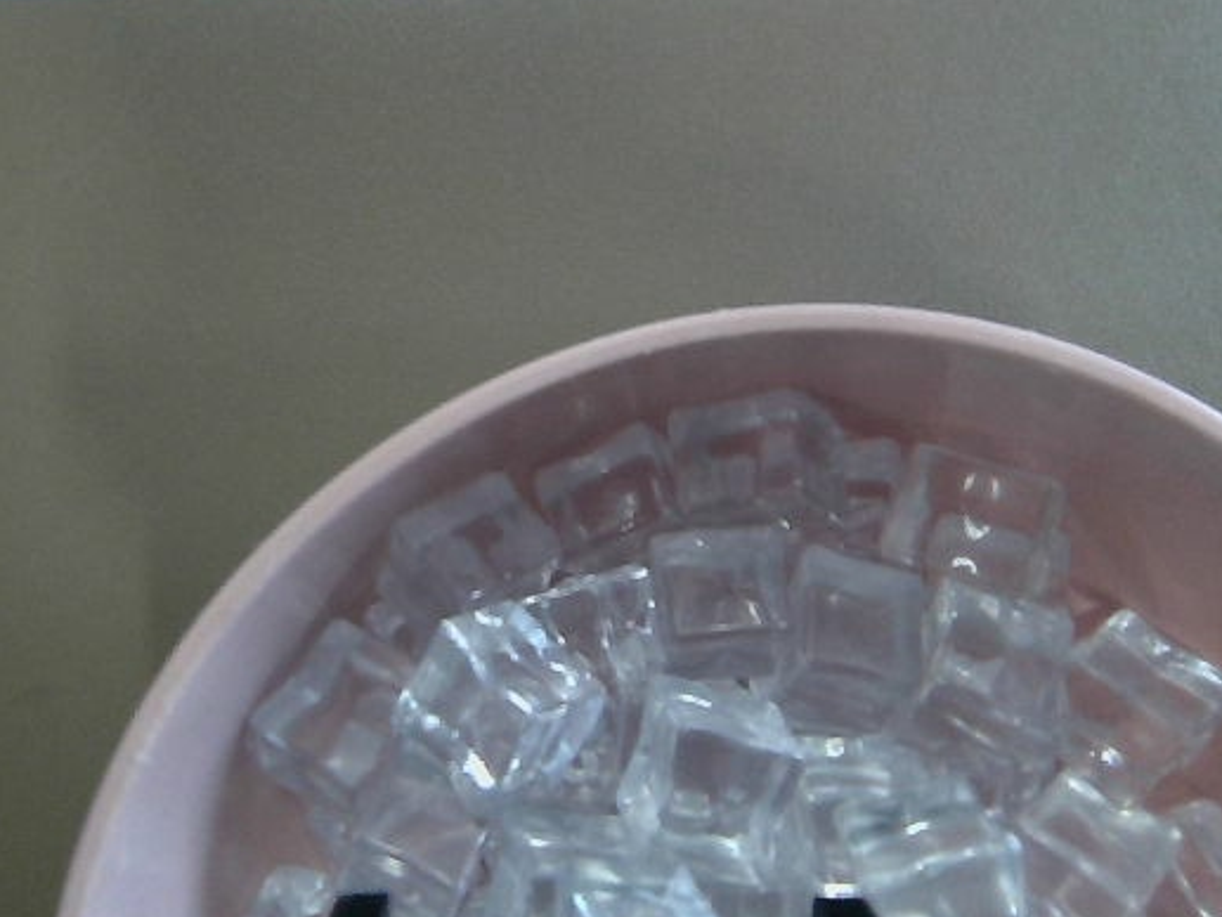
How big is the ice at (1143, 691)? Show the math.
True size ≈ 2.7 cm
Edges: (1082, 771), (1178, 648)
Apparent size = sqrt((1178 - 1082)^2 + (771 - 648)^2) = 156 px
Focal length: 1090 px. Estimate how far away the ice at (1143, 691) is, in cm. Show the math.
Distance = focal length * true size / apparent size = 1090 * 2.7 / 156 = 18.9 cm
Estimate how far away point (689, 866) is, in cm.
17.5
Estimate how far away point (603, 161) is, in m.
0.241
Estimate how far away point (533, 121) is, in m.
0.240
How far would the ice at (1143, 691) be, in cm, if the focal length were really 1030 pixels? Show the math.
Distance = focal length * true size / apparent size = 1030 * 2.7 / 156 = 17.8 cm
